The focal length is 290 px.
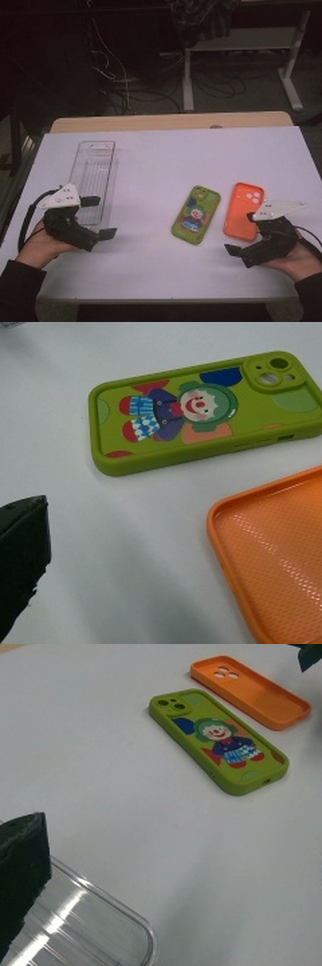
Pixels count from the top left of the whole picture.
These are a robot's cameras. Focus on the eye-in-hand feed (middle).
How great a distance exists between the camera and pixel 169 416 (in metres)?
0.187

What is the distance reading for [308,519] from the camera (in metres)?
0.151

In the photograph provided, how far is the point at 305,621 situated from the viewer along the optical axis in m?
0.126

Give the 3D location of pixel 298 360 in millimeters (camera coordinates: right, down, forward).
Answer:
(96, -86, 203)

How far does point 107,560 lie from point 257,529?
0.079 meters

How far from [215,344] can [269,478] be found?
0.138m

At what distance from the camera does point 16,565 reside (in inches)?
2.79

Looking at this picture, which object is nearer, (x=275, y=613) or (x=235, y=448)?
(x=275, y=613)

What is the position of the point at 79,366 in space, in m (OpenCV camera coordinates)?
(-0.068, -0.097, 0.243)

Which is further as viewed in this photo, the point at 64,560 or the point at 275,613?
the point at 64,560

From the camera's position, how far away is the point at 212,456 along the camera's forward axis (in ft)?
0.592

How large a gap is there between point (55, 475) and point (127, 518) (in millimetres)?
58

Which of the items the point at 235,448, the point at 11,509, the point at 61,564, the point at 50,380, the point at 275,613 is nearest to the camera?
the point at 11,509

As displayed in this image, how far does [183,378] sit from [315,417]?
9.1 centimetres

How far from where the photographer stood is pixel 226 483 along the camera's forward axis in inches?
6.67

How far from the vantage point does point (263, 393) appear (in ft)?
0.630

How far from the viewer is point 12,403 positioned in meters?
0.227
